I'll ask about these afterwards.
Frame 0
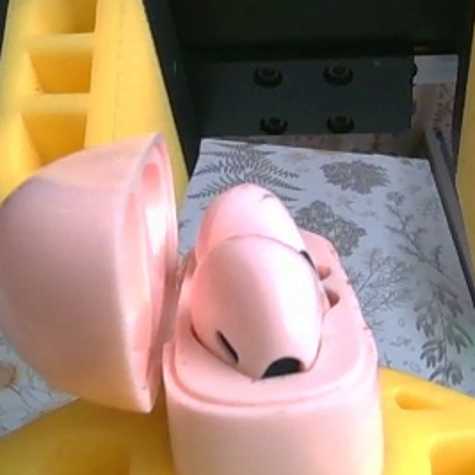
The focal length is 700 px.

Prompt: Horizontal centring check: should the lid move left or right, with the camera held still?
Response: right

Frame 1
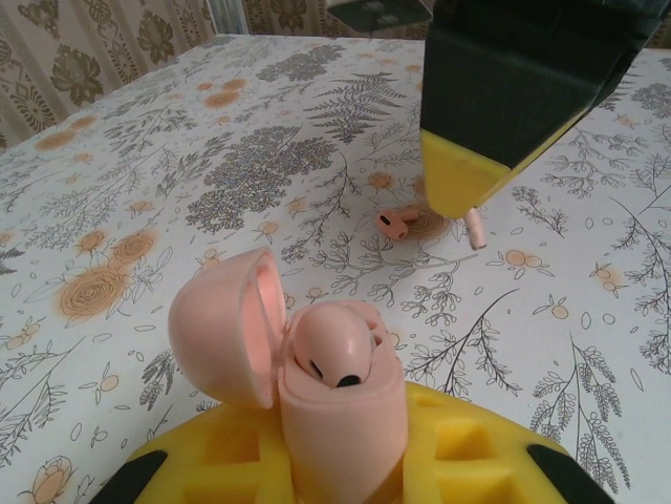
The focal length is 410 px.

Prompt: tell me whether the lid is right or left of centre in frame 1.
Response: left

